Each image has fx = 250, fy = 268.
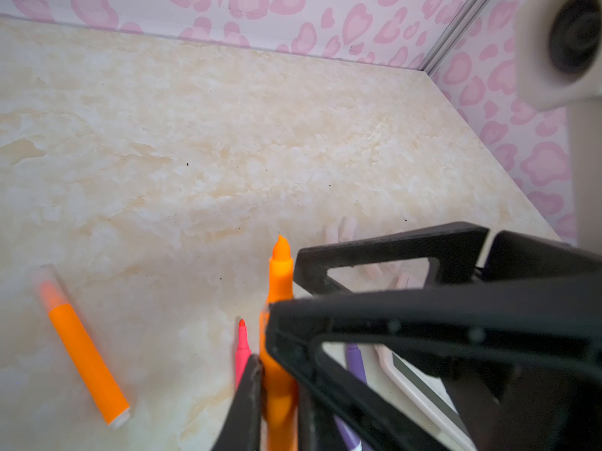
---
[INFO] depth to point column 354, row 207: 381 millimetres.
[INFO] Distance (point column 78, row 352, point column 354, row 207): 339 millimetres.
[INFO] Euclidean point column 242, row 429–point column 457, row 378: 92 millimetres.
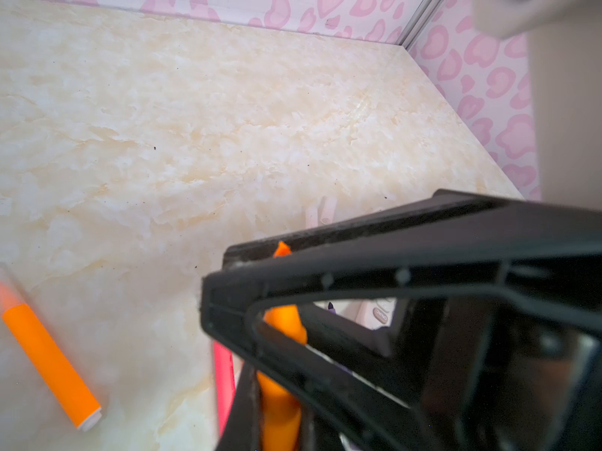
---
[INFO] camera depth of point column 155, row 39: 357 millimetres.
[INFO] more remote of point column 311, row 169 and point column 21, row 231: Point column 311, row 169.
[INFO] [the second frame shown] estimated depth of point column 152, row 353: 198 millimetres.
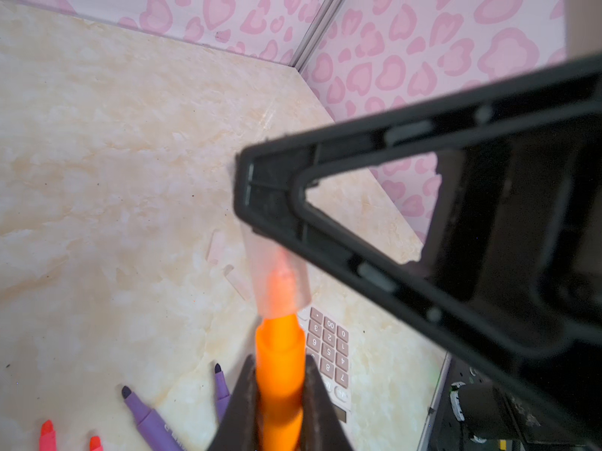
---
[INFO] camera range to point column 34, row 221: 198 millimetres.
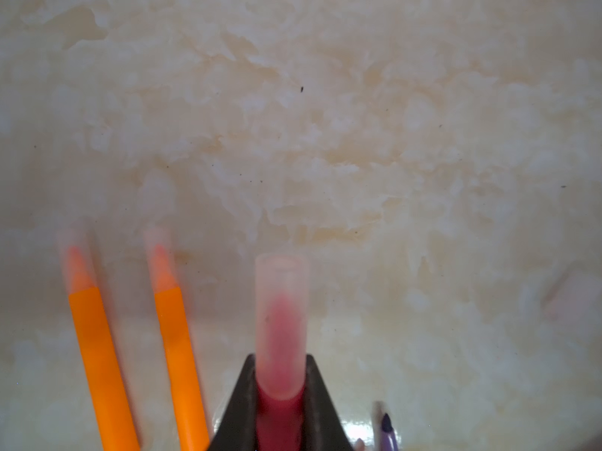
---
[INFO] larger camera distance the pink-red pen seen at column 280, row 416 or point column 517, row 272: Point column 517, row 272.
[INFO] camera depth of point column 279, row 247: 166 millimetres.
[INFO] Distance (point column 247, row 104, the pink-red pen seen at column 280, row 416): 169 millimetres.
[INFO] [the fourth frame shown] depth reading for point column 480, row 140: 197 millimetres.
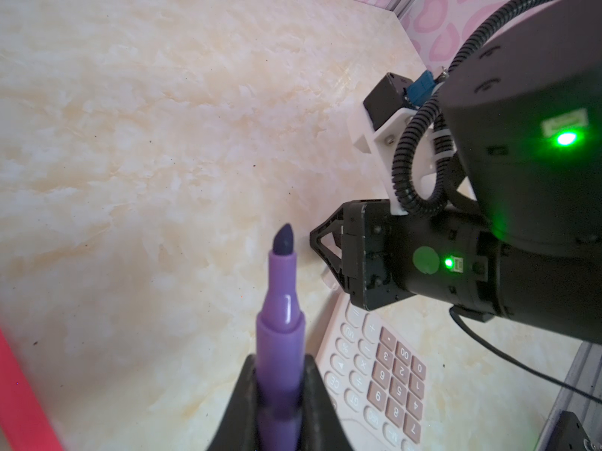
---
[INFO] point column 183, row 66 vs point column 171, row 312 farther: Point column 183, row 66.
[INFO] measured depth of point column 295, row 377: 75 millimetres.
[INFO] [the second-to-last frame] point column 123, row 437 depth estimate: 131 millimetres.
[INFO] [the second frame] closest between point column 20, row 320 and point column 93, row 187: Point column 20, row 320.
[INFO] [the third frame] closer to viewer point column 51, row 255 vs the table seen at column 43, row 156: Point column 51, row 255.
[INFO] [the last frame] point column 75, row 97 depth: 194 millimetres.
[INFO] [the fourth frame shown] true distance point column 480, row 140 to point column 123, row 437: 290 millimetres.
